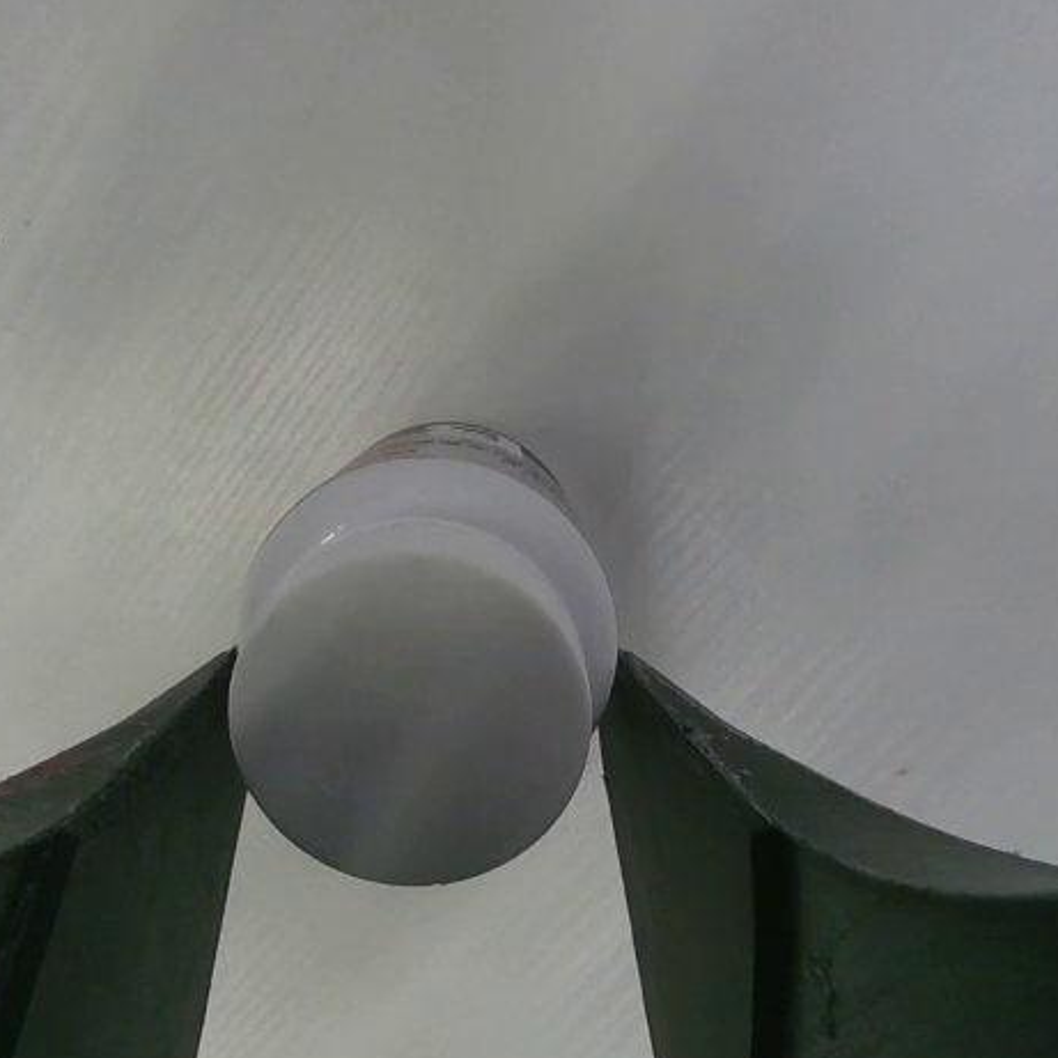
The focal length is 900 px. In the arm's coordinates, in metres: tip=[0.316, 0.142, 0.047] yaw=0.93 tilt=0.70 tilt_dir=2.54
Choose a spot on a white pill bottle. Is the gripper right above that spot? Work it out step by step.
White pill bottle: pixel (421, 680)
Where the gripper would land: (427, 671)
Gap right in the image ~ 0.001 m
Gap up in the image ~ 0.015 m
Image right, in the arm's axes = (cos(yaw), sin(yaw)) = (cos(0.93), sin(0.93)) = (0.598, 0.802)
Image up, in the arm's axes = (-sin(yaw), cos(yaw)) = (-0.802, 0.598)
Move = gap right * image right + gap up * image up = 0.001 * (0.598, 0.802) + 0.015 * (-0.802, 0.598) = (-0.011, 0.010) m
Target = tip + move = (0.316, 0.142) + (-0.011, 0.010) = (0.305, 0.152) m
Distance to move = sqrt((-0.011)**2 + 0.010**2) = 0.015 m
Lined up (within 0.02 m)? 0.015 < 0.02, so yes
